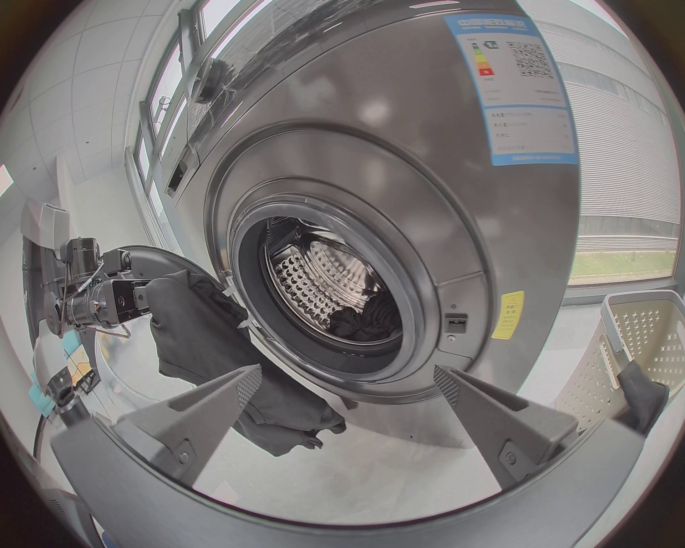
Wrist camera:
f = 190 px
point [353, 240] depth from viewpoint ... 163 millimeters
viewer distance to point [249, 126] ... 139 millimeters
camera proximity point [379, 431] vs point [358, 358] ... point [358, 358]
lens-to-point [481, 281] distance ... 126 millimeters
